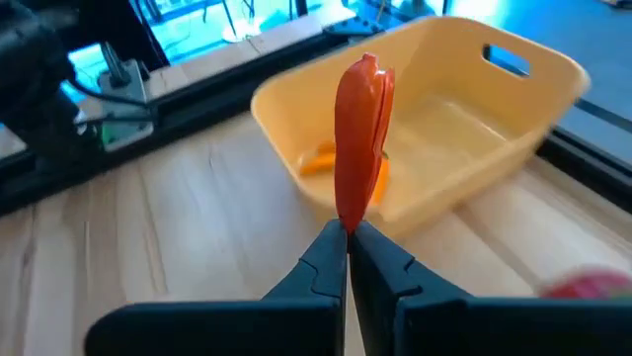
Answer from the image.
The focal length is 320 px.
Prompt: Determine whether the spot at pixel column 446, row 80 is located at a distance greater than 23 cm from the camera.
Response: Yes.

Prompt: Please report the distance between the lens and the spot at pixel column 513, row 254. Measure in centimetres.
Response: About 21.3 cm.

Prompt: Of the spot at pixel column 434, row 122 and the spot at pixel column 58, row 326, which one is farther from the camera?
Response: The spot at pixel column 434, row 122.

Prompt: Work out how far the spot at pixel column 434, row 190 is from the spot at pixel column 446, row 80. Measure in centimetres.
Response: About 16.1 cm.

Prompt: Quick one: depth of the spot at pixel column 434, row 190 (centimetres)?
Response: About 19.3 cm.

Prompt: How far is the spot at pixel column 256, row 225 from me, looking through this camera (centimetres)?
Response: About 25.9 cm.

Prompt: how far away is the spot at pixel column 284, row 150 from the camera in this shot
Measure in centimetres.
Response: About 26.9 cm.

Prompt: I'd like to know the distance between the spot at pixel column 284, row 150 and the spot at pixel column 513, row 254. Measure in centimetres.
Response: About 18.4 cm.

